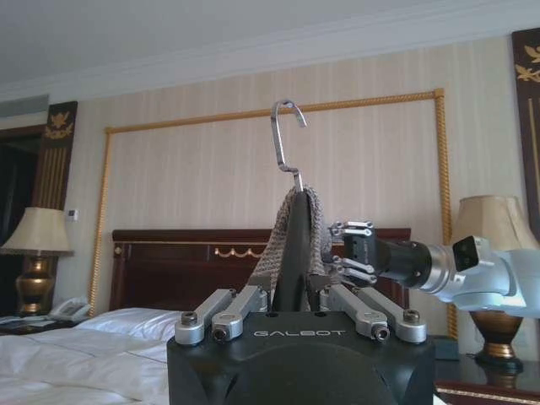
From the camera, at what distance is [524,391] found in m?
1.151

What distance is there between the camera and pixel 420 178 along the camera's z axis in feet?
6.111

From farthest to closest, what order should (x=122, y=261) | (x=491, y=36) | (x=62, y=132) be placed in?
(x=62, y=132), (x=122, y=261), (x=491, y=36)

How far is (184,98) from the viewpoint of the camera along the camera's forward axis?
241.9cm

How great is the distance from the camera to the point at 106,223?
2440 millimetres

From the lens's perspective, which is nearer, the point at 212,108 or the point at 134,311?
the point at 134,311

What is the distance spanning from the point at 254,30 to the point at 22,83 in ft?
7.167

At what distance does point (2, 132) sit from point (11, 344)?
2.482 m

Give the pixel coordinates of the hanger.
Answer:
[293, 254]

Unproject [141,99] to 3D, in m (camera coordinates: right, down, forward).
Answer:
(-1.001, -0.831, 2.533)

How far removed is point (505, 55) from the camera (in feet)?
6.032

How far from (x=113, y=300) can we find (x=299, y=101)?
1.815m

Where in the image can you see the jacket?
[311, 223]

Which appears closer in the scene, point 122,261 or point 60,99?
point 122,261

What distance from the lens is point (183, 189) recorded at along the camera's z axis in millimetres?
2294

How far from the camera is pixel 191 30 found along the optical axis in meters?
2.221

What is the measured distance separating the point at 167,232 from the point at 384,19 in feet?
6.362

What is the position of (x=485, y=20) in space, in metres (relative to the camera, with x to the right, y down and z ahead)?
(1.227, -1.075, 1.897)

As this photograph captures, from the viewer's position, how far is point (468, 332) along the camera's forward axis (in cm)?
166.1
